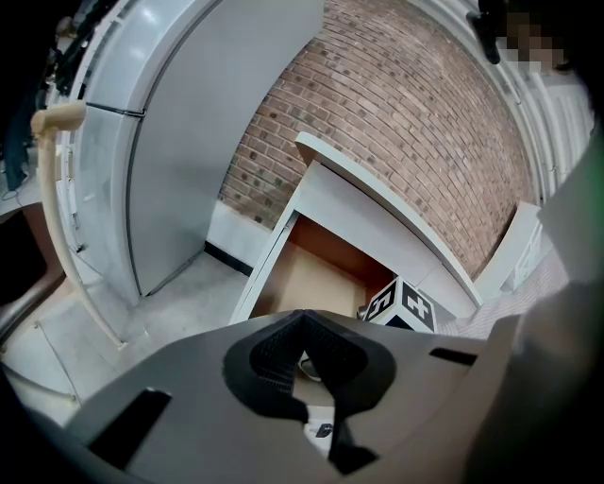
| depth at the spot at (231, 255) | 85.9 centimeters |
| the spot at (333, 213) range from camera | 21.0 centimeters |
| range to the spot at (430, 211) | 69.5 centimeters |
| viewer distance to the spot at (381, 133) | 56.3 centimeters |
| distance from camera to the spot at (301, 163) | 65.8 centimeters |
| depth reading for the spot at (433, 221) | 71.7 centimeters |
| range to the spot at (322, 335) | 8.1 centimeters |
